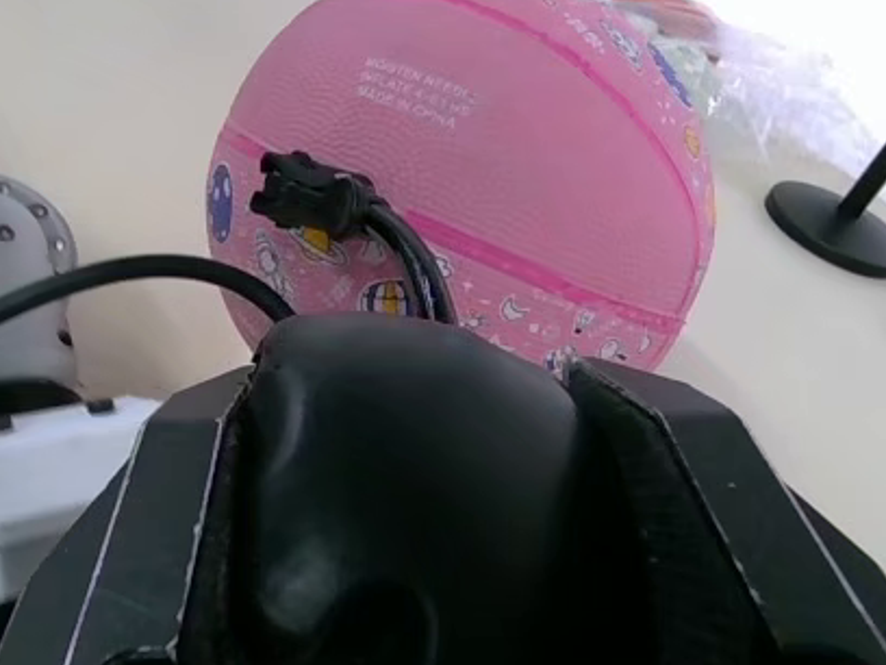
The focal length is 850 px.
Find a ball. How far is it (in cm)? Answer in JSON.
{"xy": [500, 105], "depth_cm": 24.5}
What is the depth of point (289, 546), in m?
0.069
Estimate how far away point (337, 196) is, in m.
0.227
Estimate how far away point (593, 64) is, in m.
0.253
